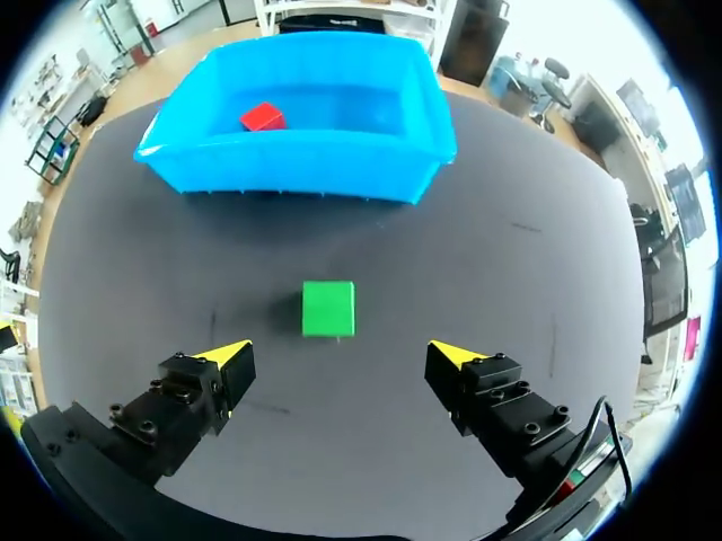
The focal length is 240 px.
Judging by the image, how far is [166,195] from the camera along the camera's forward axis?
7.06 inches

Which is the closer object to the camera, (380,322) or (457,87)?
(380,322)

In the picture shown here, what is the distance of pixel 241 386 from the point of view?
3.41 inches

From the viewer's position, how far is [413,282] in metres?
0.17

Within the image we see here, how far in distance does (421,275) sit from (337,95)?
20.6 centimetres

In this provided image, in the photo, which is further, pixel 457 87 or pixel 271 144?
pixel 457 87

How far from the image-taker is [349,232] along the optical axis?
175 mm

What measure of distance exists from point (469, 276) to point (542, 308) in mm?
89

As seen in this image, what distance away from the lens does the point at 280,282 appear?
166 millimetres

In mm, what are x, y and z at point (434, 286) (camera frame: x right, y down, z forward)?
(63, 17, 167)

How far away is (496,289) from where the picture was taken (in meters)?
0.17

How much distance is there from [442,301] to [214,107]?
0.30m

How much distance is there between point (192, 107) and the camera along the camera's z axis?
0.16 metres

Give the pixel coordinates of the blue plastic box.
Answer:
[296,168]

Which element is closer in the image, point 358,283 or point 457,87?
point 358,283

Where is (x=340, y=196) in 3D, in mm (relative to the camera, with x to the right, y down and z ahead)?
(-7, -52, 183)

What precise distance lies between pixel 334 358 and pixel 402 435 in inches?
3.14

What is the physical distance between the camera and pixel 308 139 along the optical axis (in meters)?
0.11
